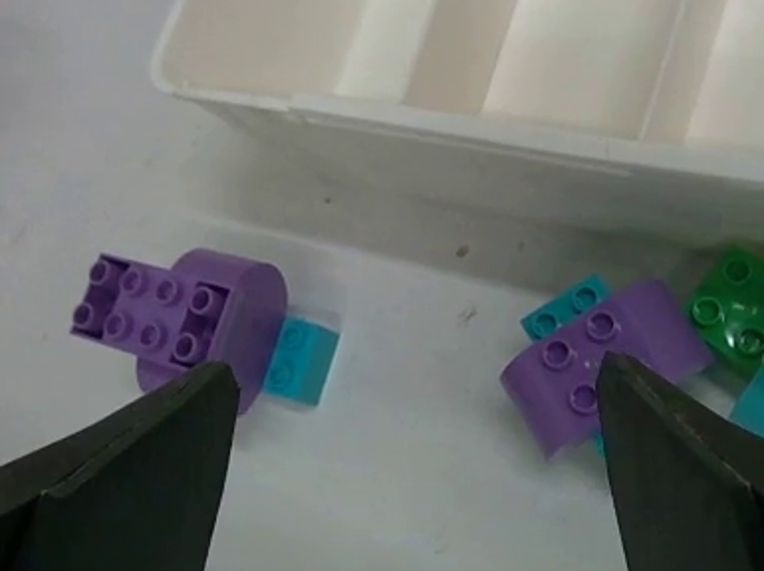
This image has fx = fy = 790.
**If something struck the purple studded plastic brick at (639,322) on its left as seen in the photo, would the purple studded plastic brick at (639,322) move toward the edge or the middle of the frame?**
the edge

**If the camera photo were rotated 180 degrees, which side of the small teal brick at (308,345) would the purple studded plastic brick at (639,322) appear on: right or left?**
left

